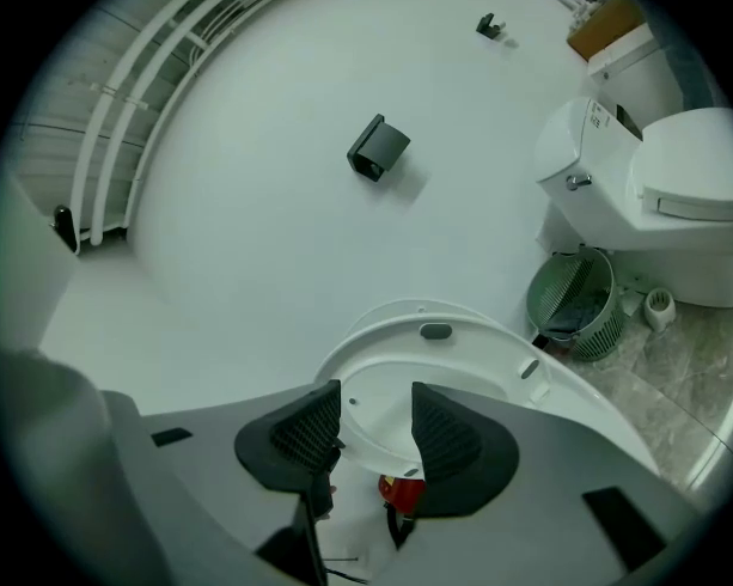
the spot at [399, 244] depth (from camera): 60.5 cm
the spot at [493, 163] compared to the spot at [469, 335], nearer: the spot at [469, 335]
excess range of the spot at [283, 286] relative to the spot at [420, 343]: 36.5 cm
sensor-to-spot at [433, 284] distance: 62.0 cm
the spot at [509, 245] camera depth: 55.6 cm
